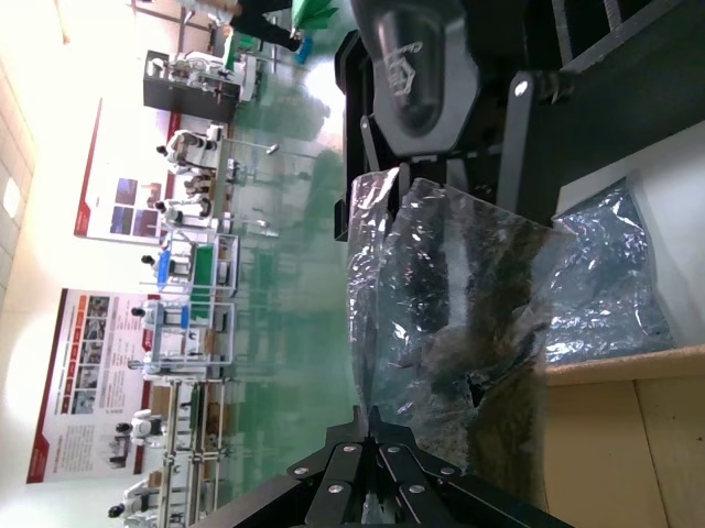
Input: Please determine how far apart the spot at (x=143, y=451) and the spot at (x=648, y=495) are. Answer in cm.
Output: 765.2 centimeters
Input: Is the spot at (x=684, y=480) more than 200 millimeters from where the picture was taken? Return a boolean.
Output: true
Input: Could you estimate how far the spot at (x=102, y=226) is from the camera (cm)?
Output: 707.4 centimeters
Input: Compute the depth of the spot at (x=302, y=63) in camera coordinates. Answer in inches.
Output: 177.7 inches
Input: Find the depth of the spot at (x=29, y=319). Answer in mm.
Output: 6400 millimeters
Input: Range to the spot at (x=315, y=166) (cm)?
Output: 388.8 centimeters
